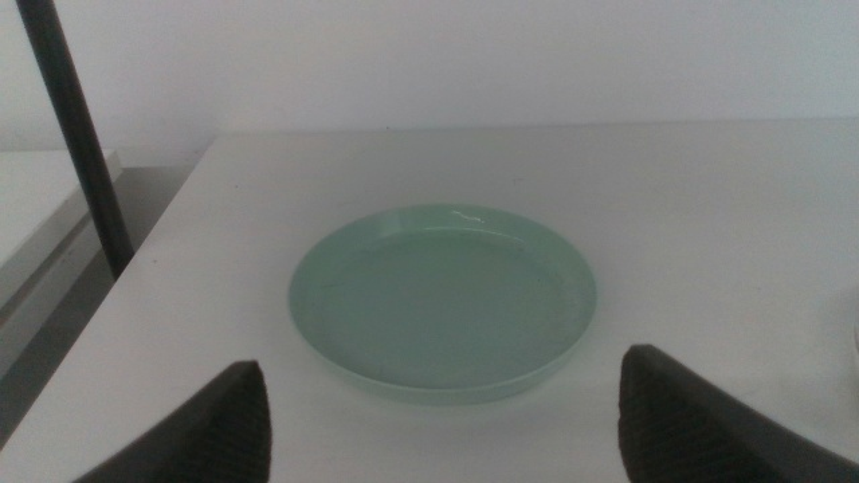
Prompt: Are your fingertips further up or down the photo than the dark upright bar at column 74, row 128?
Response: Down

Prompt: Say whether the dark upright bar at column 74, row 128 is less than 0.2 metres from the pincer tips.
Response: No

